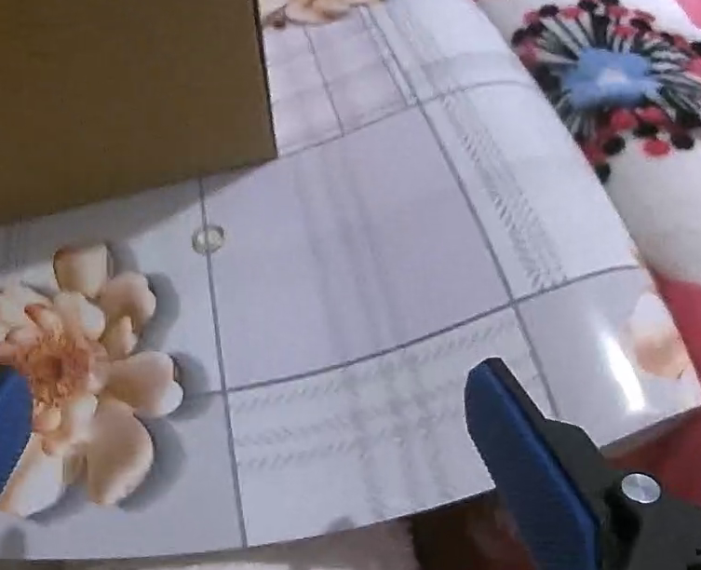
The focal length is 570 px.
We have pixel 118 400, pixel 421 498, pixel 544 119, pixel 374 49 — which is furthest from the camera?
pixel 374 49

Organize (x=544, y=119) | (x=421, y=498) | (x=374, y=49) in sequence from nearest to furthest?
(x=421, y=498) < (x=544, y=119) < (x=374, y=49)

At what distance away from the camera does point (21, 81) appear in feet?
0.53

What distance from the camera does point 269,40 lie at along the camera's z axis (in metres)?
0.28

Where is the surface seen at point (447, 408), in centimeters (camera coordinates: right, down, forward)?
(3.1, 3.8, 17.4)

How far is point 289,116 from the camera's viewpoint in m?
0.25

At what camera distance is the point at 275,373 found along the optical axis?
0.19m

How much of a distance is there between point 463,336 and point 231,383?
7.8 centimetres

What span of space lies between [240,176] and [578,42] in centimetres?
17.4

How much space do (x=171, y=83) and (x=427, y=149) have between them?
0.334ft

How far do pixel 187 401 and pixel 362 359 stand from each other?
0.06m

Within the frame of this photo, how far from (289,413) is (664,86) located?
206 mm

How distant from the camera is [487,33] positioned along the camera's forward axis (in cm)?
25.9

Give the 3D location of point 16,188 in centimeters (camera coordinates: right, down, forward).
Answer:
(-13.6, -3.7, 20.3)

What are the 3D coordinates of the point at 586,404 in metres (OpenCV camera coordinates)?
(0.072, 0.037, 0.161)

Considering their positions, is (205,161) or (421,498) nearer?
(421,498)

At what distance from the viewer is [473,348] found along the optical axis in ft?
0.59

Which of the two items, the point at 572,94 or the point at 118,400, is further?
the point at 572,94

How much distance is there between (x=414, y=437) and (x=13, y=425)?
11.6cm

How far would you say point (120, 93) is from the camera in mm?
181

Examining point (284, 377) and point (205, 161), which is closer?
point (284, 377)

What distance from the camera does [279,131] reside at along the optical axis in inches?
9.62

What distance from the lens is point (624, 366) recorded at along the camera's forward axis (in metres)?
0.17
